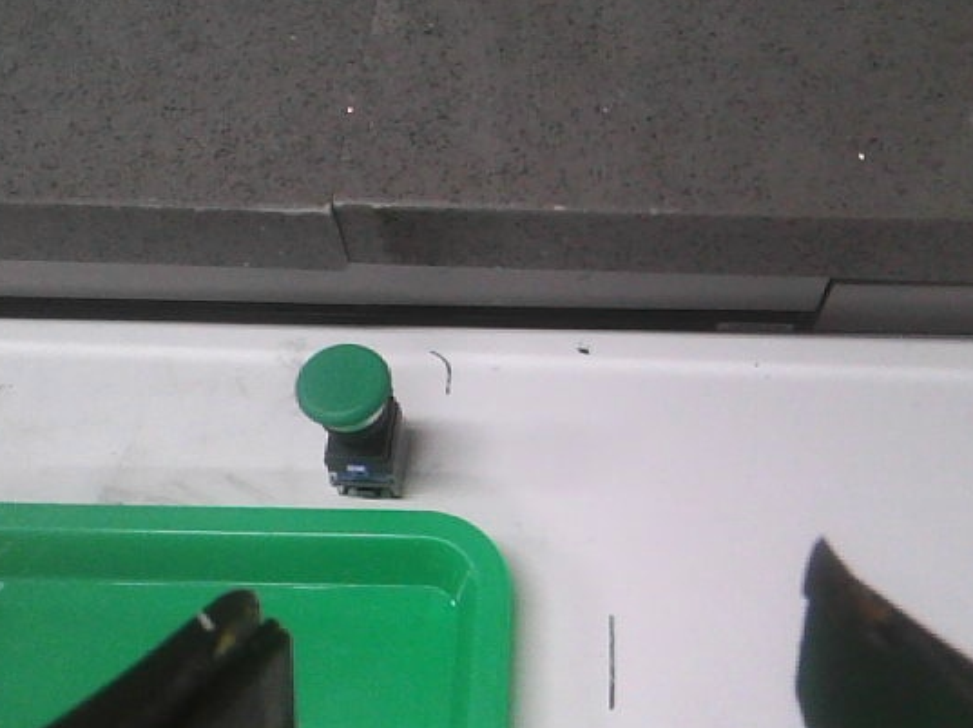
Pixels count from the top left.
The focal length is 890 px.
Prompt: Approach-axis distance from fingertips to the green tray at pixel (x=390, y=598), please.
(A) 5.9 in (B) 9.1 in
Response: B

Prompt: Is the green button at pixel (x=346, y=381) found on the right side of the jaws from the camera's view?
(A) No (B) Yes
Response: A

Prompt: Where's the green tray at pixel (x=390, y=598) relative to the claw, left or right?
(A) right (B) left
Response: B

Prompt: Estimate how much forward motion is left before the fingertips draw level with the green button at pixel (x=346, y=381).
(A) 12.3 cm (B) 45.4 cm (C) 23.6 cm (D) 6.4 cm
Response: C

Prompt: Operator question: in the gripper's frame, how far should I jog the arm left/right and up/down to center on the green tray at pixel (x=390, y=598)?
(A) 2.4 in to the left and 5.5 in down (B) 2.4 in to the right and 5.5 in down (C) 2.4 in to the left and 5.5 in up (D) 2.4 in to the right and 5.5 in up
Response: A

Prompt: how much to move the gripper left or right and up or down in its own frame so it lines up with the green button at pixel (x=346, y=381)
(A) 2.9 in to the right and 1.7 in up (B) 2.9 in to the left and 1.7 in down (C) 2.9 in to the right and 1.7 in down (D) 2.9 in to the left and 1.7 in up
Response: B

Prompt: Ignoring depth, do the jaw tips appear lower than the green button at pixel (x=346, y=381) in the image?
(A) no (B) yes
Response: B

